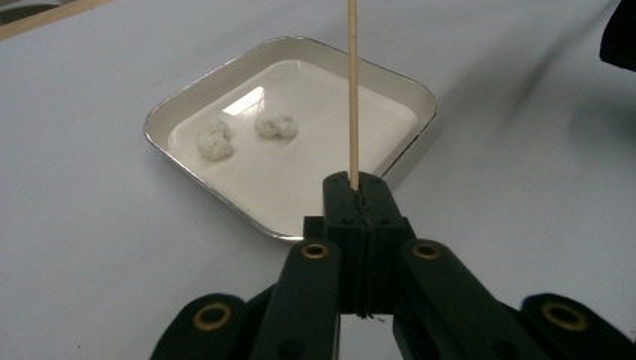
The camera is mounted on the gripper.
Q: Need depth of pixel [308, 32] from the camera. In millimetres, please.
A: 311
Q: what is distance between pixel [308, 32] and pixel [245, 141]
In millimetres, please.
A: 156
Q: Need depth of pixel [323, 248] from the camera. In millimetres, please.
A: 74
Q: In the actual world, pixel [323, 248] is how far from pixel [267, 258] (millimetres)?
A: 99
